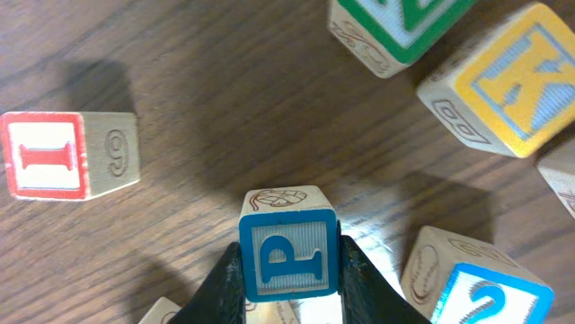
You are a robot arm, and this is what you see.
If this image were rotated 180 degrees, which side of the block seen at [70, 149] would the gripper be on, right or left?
left
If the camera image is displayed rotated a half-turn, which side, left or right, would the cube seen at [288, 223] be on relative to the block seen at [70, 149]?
left
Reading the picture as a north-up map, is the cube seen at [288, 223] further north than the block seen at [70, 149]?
no
